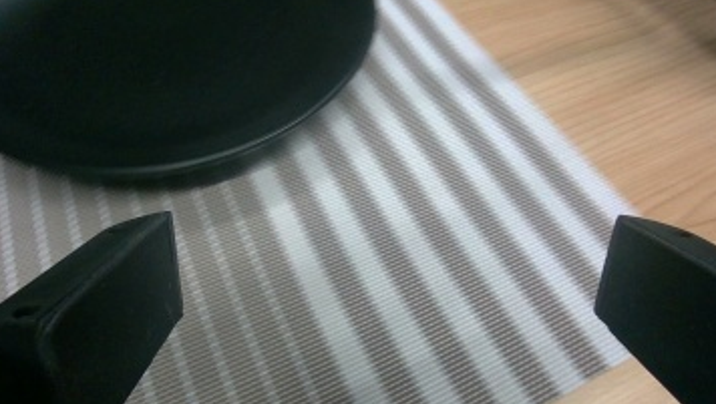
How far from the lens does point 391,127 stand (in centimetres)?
21.9

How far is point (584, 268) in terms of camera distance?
0.603 ft

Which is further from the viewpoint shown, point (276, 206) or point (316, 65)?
point (316, 65)

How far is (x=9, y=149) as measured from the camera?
0.552 ft

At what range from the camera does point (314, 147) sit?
21.0 cm

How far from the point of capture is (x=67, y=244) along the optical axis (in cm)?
17.5

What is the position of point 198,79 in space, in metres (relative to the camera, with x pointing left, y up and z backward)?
(0.080, 0.061, -0.218)

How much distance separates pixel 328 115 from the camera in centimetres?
22.1

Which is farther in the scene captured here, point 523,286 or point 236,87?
point 236,87

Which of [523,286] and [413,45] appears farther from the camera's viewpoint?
[413,45]

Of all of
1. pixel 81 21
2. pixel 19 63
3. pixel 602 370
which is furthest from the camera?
pixel 81 21

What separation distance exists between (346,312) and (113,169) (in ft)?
0.34

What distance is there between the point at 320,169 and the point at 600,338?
13.4 centimetres

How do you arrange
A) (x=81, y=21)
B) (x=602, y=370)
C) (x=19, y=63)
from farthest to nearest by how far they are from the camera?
(x=81, y=21) → (x=19, y=63) → (x=602, y=370)

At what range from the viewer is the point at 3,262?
0.17 meters

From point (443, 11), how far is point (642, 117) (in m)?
0.13

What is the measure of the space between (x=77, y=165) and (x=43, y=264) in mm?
44

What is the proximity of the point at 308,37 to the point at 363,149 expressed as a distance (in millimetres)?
71

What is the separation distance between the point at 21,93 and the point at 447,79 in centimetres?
21.0

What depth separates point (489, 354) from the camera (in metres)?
0.16

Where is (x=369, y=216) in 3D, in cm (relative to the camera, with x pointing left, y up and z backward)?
(-0.5, -0.6, -19.1)

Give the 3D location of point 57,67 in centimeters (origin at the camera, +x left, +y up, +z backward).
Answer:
(15.1, 6.8, -21.6)

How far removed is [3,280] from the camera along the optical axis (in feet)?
0.54
